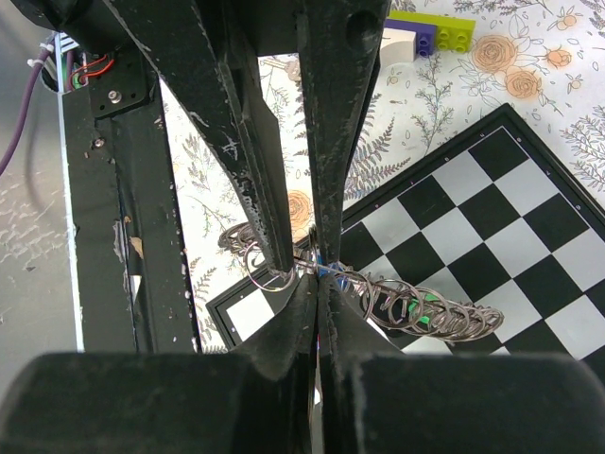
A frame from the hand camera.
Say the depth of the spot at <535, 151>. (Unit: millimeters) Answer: 325 mm
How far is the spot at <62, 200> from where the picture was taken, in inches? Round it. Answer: 18 in
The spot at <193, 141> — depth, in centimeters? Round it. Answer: 43 cm
